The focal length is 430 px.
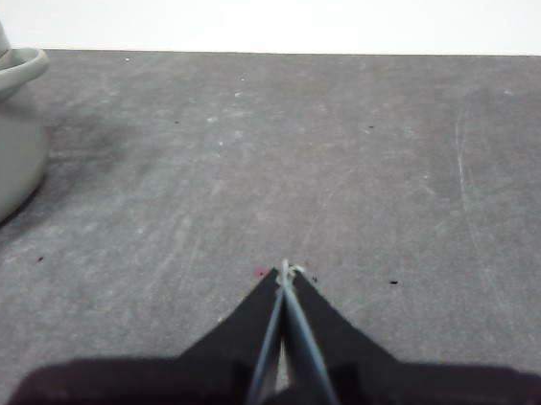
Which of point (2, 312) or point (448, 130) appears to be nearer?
point (2, 312)

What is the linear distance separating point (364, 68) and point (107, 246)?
474 millimetres

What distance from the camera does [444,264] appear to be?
0.961ft

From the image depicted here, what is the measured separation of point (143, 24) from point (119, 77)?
132 mm

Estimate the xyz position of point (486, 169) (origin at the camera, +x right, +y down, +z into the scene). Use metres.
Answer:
(0.200, -0.030, 0.392)

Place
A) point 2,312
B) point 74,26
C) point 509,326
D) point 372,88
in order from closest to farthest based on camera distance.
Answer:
1. point 509,326
2. point 2,312
3. point 372,88
4. point 74,26

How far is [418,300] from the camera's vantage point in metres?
0.27

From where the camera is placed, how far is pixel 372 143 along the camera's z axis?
0.44m

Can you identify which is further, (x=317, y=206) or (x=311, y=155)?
(x=311, y=155)

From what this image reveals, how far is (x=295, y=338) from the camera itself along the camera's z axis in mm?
102

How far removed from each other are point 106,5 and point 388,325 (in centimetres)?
66.6

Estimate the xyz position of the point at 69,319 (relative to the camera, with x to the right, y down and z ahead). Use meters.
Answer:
(-0.120, 0.070, 0.268)

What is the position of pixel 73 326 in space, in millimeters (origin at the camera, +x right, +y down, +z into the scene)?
(-116, 73, 263)

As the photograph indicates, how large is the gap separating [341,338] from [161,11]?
0.71 m

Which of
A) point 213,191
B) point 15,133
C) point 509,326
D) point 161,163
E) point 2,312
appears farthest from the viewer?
point 161,163

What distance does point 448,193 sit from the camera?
0.36m

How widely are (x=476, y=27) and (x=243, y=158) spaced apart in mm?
463

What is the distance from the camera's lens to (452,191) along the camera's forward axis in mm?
366

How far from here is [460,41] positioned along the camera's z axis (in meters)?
0.66

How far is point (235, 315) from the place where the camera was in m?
0.10

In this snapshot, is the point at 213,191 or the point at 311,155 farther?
the point at 311,155

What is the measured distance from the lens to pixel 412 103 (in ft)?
1.72

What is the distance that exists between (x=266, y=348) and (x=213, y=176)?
1.044 feet
